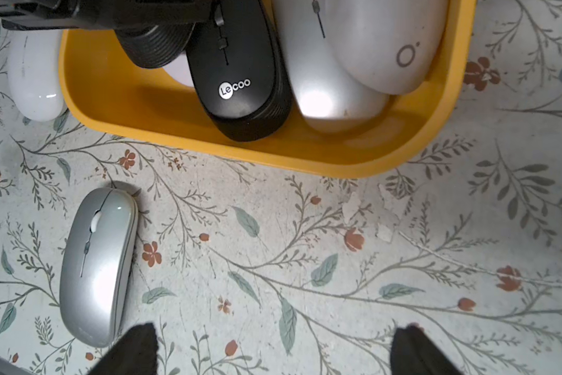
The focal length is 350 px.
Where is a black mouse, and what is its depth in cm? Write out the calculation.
Location: (235, 55)
Edge pixels: (190, 71), (278, 47)
Span in pixels = sqrt((278 - 190)**2 + (71 - 47)**2) = 91 px
Real span ~ 5.8 cm
Distance from the camera = focal length * real span / span in pixels = 350 * 5.8 / 91 = 22.3 cm
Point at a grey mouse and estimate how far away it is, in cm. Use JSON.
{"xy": [105, 224], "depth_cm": 27.0}
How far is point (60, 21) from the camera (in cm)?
14.5
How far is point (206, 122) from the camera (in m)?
0.260
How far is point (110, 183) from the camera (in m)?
0.302
